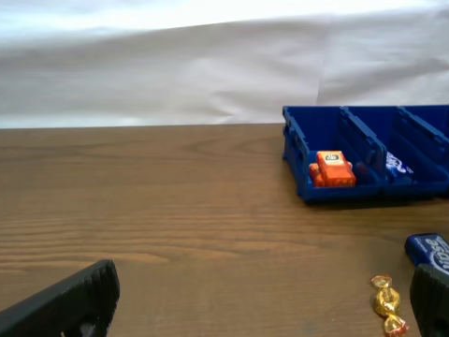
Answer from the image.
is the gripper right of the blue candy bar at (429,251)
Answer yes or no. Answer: No
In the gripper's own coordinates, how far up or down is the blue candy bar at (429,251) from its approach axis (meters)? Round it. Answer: Down by 0.13 m
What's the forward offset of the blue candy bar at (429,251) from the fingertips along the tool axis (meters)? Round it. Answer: 0.17 m
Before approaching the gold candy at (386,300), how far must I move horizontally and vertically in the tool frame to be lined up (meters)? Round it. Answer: Right by 0.11 m and down by 0.15 m
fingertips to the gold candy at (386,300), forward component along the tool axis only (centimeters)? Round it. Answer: 13 cm
